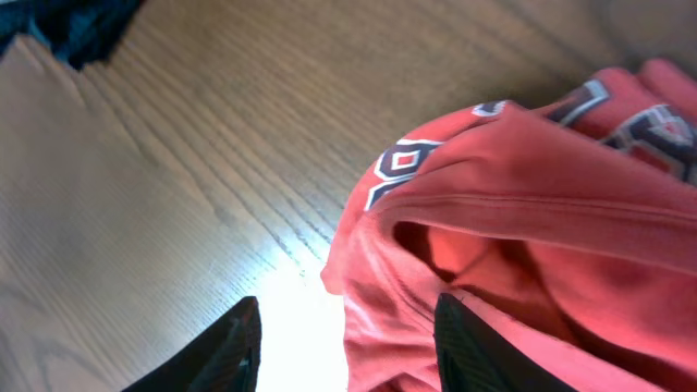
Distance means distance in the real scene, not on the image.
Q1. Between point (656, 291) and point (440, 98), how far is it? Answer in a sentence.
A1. Between point (440, 98) and point (656, 291), the distance is 0.143 meters.

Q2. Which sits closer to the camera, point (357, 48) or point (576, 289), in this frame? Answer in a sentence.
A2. Looking at point (357, 48) and point (576, 289), what sits nearer the lens is point (576, 289).

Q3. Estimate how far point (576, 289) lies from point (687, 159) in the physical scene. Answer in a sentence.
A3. Between point (687, 159) and point (576, 289), the distance is 0.061 meters.

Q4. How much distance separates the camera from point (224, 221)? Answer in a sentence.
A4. Point (224, 221) appears at a camera distance of 0.265 meters.

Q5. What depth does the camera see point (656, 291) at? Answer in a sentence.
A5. Point (656, 291) sits 0.120 meters from the camera.

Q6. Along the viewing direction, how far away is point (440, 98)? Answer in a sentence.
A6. Relative to the camera, point (440, 98) sits at a depth of 0.218 meters.

